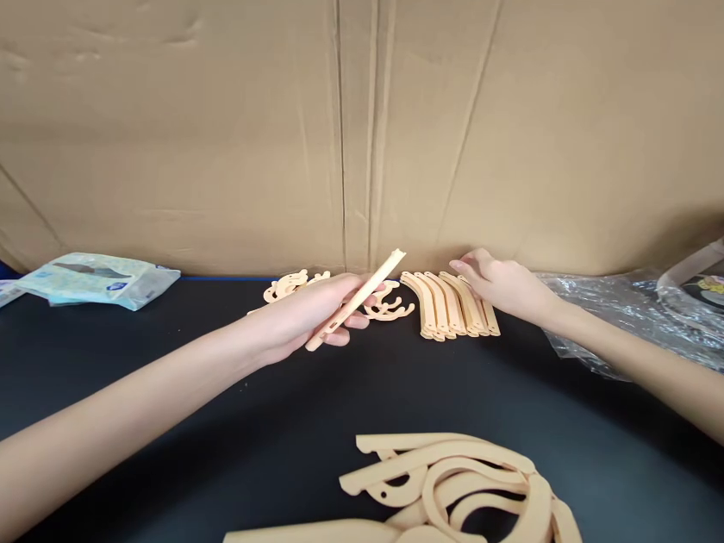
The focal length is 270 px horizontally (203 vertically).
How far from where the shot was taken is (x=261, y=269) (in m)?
0.41

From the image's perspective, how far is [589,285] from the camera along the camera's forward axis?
1.301ft

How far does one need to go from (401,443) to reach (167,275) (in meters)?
0.38

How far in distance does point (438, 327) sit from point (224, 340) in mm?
223

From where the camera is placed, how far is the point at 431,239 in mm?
359

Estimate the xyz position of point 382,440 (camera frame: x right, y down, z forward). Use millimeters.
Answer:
(15, 170, 218)

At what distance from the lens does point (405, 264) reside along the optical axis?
393 mm

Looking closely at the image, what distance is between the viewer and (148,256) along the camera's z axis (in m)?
0.39

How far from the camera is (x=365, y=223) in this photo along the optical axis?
340mm

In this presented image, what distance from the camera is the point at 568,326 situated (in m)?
0.26

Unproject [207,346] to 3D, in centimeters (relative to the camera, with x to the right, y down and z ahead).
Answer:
(-9.0, 5.8, 16.4)

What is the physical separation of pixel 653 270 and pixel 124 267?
723mm

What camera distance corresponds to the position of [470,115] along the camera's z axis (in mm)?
242

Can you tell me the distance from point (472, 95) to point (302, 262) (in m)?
0.32

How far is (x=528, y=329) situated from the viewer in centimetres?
33.0

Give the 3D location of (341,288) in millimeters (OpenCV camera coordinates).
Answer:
(-16, 17, 206)
